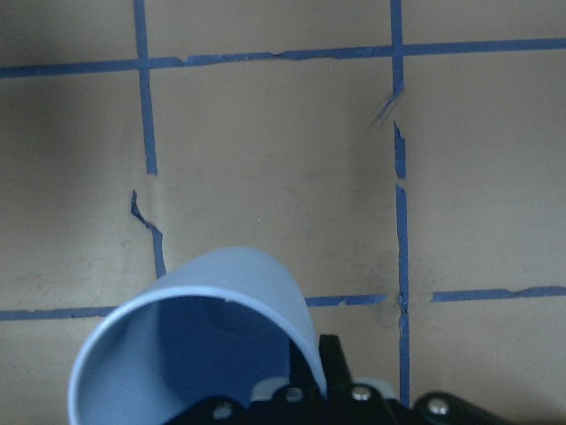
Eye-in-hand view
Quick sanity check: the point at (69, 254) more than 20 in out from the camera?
nope
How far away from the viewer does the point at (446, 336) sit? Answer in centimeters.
40.9 cm
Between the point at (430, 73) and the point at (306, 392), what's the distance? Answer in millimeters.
344 mm
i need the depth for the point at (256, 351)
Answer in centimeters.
20.8 cm
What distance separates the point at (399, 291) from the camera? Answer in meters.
0.404 m
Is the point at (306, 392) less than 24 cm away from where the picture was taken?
yep
